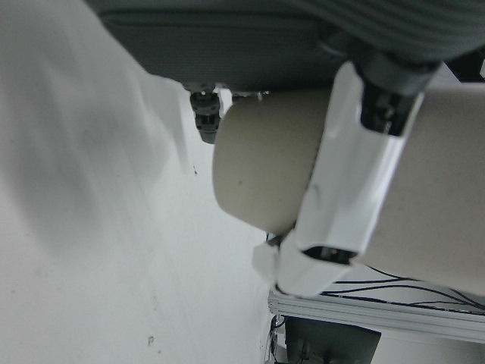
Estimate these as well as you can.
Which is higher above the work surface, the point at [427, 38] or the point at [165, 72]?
point at [427, 38]
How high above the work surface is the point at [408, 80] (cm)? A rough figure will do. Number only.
13
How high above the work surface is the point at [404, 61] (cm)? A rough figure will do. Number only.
12
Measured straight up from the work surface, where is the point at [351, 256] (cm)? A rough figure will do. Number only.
12
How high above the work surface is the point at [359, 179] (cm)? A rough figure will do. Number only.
12
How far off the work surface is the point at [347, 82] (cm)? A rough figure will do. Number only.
12
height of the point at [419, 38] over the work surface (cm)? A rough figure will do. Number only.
13
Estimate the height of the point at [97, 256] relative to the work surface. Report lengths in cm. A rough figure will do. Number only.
0
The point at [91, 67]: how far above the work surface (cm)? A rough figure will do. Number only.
0
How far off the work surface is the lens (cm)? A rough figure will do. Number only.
11
